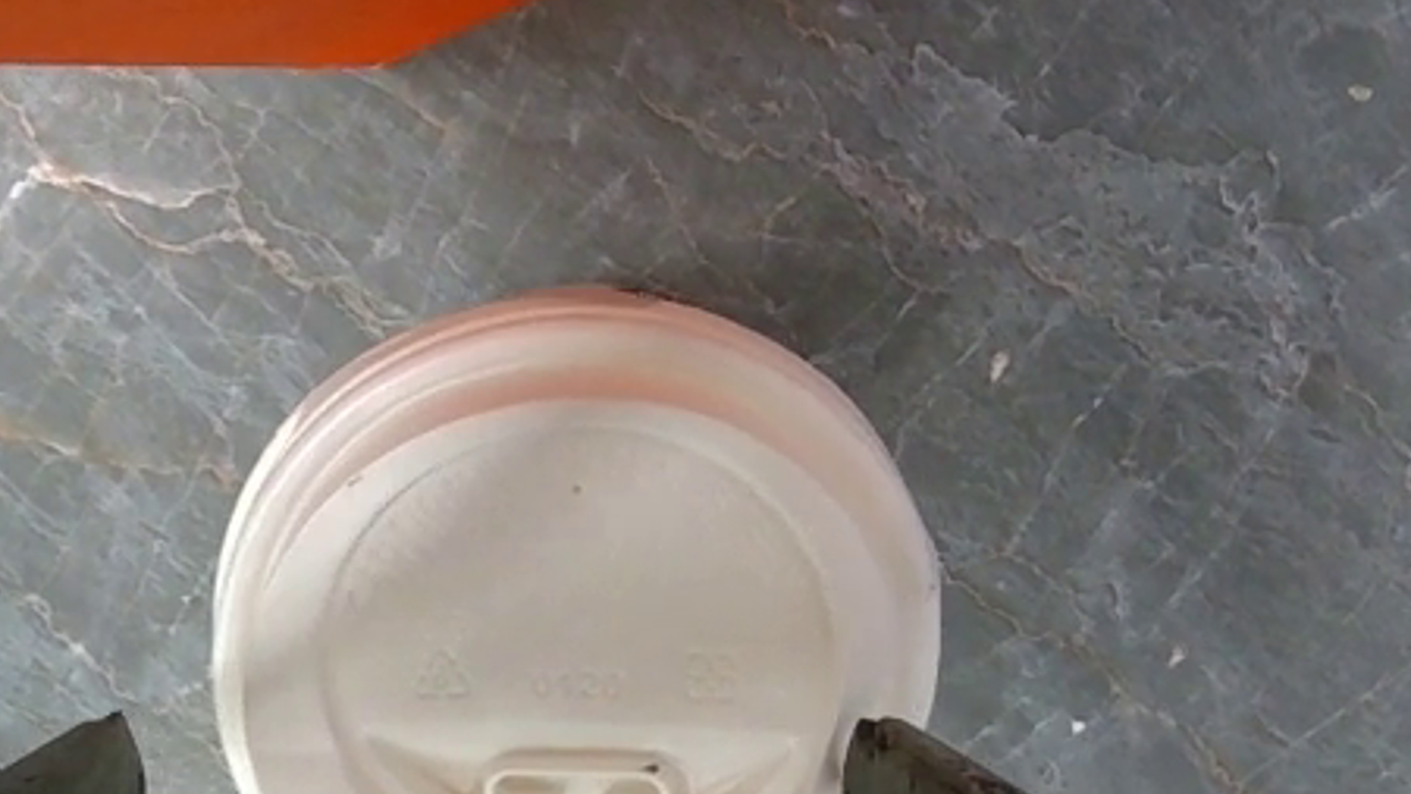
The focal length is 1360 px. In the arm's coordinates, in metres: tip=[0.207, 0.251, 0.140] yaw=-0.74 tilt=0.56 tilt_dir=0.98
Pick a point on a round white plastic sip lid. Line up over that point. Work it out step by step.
Round white plastic sip lid: pixel (581, 560)
Spot straight below the gripper: (496, 721)
Offset right in the image ≈ 0.009 m
Offset up in the image ≈ 0.019 m
Image right, in the arm's axes = (cos(yaw), sin(yaw)) = (cos(-0.74), sin(-0.74)) = (0.738, -0.674)
Image up, in the arm's axes = (-sin(yaw), cos(yaw)) = (0.674, 0.738)
Move = offset right · image right + offset up · image up = 0.009 · (0.738, -0.674) + 0.019 · (0.674, 0.738) = (0.019, 0.008) m
Target = tip + move = (0.207, 0.251) + (0.019, 0.008) = (0.226, 0.259) m
Distance to move = √(0.019² + 0.008²) = 0.021 m
Lined up before the move (within 0.02 m)? 0.021 ≥ 0.02, so no
